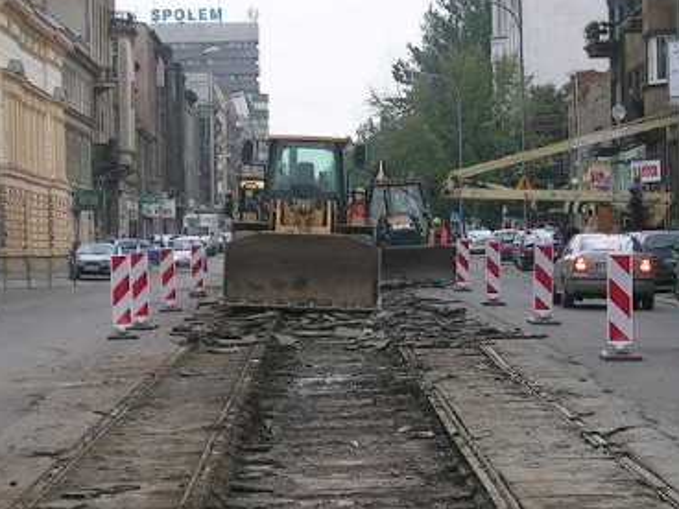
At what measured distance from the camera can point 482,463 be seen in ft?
40.4

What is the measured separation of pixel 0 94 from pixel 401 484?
6636 centimetres

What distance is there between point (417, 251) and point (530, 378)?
2429 cm

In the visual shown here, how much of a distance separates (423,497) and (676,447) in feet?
10.1

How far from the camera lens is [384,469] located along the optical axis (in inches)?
497

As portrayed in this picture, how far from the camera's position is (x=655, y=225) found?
198ft

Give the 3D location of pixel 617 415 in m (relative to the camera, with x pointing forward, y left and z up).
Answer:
(15.75, -2.40, -1.40)

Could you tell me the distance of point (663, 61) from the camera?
64.2 metres

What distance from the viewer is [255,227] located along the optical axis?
1366 inches

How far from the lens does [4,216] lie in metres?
77.1

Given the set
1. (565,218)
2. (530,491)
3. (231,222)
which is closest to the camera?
(530,491)

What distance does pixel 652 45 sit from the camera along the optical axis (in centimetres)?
6525

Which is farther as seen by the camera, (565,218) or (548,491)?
(565,218)

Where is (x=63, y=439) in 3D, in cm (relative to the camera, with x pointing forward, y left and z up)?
(1461, 222, -149)

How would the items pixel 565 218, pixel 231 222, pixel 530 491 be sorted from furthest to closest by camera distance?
pixel 565 218 > pixel 231 222 > pixel 530 491

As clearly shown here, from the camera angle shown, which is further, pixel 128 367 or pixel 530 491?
pixel 128 367

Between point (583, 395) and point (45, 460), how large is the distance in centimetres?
613

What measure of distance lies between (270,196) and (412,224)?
18982 millimetres

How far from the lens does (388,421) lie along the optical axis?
615 inches

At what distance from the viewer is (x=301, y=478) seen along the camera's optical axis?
12231 millimetres

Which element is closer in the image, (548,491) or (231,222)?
(548,491)

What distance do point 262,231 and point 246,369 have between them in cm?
1253

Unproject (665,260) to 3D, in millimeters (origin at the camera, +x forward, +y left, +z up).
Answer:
(41735, -7456, -150)
